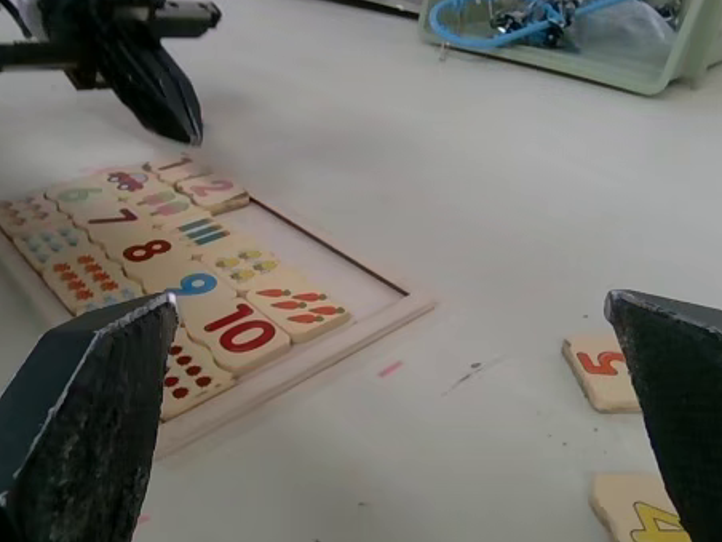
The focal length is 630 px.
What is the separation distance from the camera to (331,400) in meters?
0.211

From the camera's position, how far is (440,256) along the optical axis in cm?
29.3

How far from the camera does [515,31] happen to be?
1.908 ft

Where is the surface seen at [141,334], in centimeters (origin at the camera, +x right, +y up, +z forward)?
(-3.1, -0.9, 8.6)

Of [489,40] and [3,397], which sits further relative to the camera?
[489,40]

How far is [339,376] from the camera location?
22.1 centimetres

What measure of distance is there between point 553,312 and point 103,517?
21.8 centimetres

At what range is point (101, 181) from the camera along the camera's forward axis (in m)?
0.331

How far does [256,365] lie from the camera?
219 mm

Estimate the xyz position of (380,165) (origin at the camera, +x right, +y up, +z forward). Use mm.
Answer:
(11, 63, 375)

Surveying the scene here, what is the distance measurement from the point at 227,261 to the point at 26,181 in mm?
150

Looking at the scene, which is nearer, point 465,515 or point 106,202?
point 465,515

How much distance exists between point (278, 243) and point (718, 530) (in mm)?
235

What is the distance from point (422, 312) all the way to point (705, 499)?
0.579 ft

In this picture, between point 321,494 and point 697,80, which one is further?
point 697,80

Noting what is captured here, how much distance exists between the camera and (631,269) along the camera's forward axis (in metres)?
0.291

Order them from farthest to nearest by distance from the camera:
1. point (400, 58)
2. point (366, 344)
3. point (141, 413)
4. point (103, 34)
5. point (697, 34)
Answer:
point (400, 58)
point (697, 34)
point (103, 34)
point (366, 344)
point (141, 413)

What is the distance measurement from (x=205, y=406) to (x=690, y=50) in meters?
0.506

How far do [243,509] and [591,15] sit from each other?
591mm

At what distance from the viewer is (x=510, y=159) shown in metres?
0.391

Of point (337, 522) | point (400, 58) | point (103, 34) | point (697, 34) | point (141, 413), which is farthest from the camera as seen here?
point (400, 58)

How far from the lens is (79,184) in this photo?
12.84 inches

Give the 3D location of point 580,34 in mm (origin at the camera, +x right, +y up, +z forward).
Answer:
(210, 227, 608)
